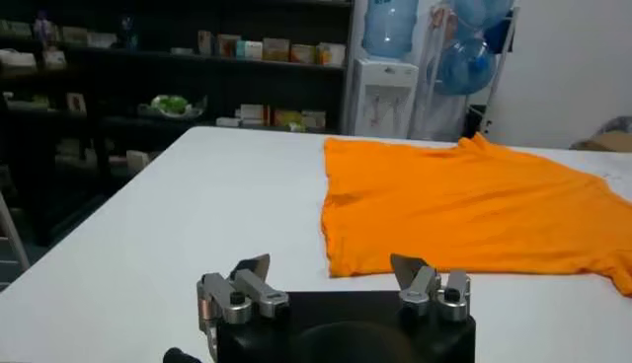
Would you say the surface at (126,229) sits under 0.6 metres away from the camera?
Yes

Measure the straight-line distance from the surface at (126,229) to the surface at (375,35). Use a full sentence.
Measured in 3D, the distance from the surface at (126,229) to the surface at (375,35) is 1.58 metres.

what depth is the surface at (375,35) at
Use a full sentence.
Looking through the camera, the surface at (375,35) is about 1.64 metres away.

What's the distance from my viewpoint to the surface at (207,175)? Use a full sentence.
The z-distance from the camera to the surface at (207,175) is 0.55 metres.

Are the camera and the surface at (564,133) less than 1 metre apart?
No

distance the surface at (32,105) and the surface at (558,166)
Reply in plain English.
Straight-line distance, the surface at (32,105) to the surface at (558,166): 2.58 metres.

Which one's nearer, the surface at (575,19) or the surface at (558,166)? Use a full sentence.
In this photo, of the surface at (575,19) and the surface at (558,166), the one closer to the camera is the surface at (558,166).

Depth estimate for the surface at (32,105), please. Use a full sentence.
The surface at (32,105) appears at a camera distance of 1.93 metres.

